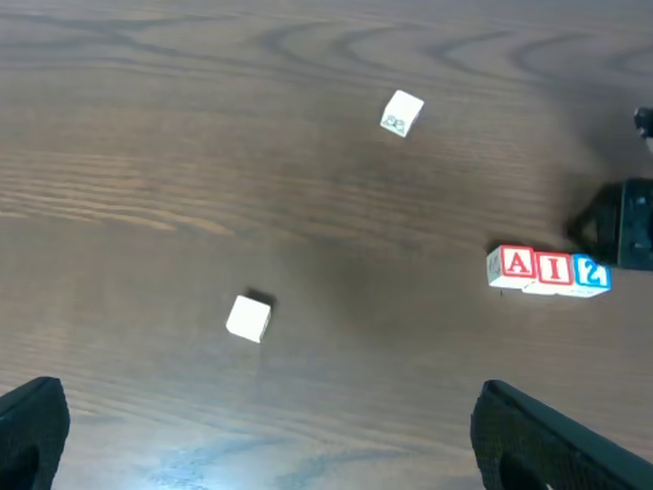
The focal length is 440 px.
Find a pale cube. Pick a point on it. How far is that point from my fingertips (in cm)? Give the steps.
Where the fingertips would meet: pixel (261, 402), depth ≈ 9.5 cm
Pale cube: pixel (402, 112), depth ≈ 45.0 cm
Forward = object depth − fingertip depth = 45.0 − 9.5 = 35.5 cm
Right of the fingertips ≈ 13.9 cm
Down from the fingertips ≈ -17.0 cm
Distance = √(forward² + right² + down²) = √(35.5² + 13.9² + (-17.0)²) = 41.7 cm
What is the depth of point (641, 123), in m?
0.334
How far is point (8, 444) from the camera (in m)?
0.076
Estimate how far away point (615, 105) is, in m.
0.475
